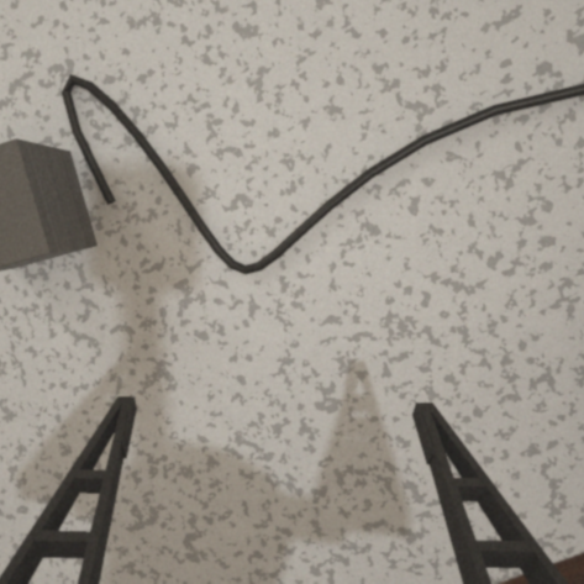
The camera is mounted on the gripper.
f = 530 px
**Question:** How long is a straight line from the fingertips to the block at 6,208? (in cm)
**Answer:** 10.3 cm

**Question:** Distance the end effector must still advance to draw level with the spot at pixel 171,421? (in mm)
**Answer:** 36 mm

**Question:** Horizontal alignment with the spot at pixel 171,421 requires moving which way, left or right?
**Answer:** Left

